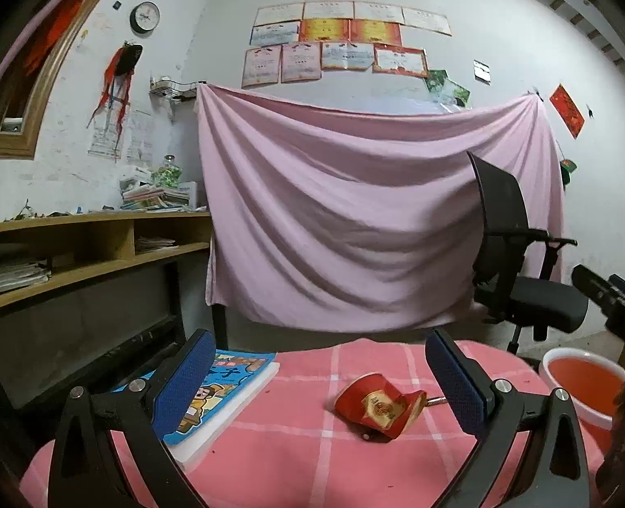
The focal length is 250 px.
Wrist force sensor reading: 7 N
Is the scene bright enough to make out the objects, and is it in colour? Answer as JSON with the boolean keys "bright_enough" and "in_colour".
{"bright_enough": true, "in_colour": true}
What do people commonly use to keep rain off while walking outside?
An umbrella
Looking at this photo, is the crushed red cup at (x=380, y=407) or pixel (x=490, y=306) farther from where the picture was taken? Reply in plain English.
pixel (x=490, y=306)
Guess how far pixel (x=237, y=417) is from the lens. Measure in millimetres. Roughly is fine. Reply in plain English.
About 204 mm.
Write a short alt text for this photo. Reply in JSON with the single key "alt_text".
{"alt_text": "View between two gripper fingers of a table with a pink checked cloth, in a room with a pink sheet hung up and certificates on the wall."}
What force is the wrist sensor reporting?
The wrist sensor is reporting a force of 7 N.
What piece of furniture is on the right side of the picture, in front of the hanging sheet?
A black office chair
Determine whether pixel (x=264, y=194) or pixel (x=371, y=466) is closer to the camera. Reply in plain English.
That would be pixel (x=371, y=466).
